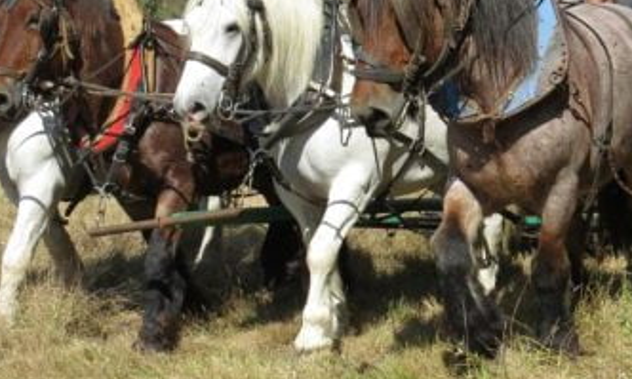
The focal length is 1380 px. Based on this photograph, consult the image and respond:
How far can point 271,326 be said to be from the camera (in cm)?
789

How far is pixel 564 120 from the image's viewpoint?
585 cm

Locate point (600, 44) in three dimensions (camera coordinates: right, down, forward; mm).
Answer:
(1328, -676, 6364)

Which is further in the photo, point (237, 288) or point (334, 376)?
point (237, 288)

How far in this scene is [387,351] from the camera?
276 inches

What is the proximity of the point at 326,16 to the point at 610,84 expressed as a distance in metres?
1.57

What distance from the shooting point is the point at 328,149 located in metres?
6.88

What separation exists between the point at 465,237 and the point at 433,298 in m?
2.16

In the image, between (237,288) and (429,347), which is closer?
(429,347)

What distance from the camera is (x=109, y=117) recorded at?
7604mm

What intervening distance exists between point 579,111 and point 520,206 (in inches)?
20.2

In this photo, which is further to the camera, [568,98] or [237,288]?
[237,288]

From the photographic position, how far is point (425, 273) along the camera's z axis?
8.95m

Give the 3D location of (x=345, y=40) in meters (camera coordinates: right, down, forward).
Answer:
(0.15, -0.77, 7.19)

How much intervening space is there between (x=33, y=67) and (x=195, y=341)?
1721 millimetres

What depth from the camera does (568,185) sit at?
5.88 m

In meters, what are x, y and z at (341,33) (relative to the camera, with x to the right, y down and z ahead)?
(0.13, -0.81, 7.14)

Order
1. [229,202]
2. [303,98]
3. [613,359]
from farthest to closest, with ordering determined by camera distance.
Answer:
[229,202]
[303,98]
[613,359]

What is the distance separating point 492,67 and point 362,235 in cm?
416

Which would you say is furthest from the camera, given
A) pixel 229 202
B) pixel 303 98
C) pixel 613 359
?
pixel 229 202

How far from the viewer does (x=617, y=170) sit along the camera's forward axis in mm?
6571

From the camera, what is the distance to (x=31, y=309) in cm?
777

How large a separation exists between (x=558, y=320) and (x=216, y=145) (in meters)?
2.47
